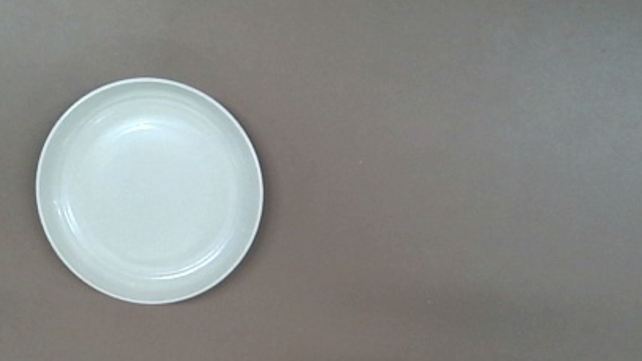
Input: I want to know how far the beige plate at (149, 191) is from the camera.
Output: 21.8 in.
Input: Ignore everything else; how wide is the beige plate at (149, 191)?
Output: 7.9 in.
